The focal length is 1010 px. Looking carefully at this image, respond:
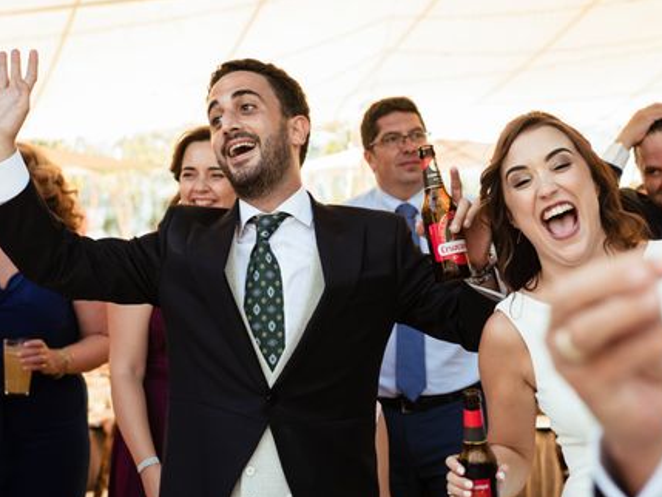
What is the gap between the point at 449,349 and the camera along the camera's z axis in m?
3.32

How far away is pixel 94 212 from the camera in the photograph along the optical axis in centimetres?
3011

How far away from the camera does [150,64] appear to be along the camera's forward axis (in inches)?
279

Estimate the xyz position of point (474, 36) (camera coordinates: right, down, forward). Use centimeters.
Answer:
(109, -161, 762)

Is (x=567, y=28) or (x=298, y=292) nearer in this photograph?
(x=298, y=292)

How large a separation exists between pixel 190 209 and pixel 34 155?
1.11 metres

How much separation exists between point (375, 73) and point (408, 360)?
213 inches

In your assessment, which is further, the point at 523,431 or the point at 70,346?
the point at 70,346

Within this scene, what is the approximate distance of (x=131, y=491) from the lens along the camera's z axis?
3.15 metres

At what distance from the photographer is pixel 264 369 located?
7.24 feet

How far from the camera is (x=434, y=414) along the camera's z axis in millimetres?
3277

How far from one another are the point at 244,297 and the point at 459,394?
1255 millimetres

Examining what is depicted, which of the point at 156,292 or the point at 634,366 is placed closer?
the point at 634,366

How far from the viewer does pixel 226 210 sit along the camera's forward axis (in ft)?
8.19

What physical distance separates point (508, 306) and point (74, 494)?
1957mm

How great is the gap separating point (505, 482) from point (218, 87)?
1.14 m

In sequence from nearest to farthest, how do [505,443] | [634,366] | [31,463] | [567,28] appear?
[634,366]
[505,443]
[31,463]
[567,28]

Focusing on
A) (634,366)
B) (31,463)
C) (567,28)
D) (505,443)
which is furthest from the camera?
(567,28)

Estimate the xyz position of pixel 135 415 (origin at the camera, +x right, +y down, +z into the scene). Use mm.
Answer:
(-561, 480, 2939)

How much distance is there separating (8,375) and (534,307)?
5.59 feet

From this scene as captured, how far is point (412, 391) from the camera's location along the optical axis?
3.28m

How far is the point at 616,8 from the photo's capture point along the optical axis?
7.36 m

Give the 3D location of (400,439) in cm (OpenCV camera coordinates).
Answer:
(23, 62, 329)
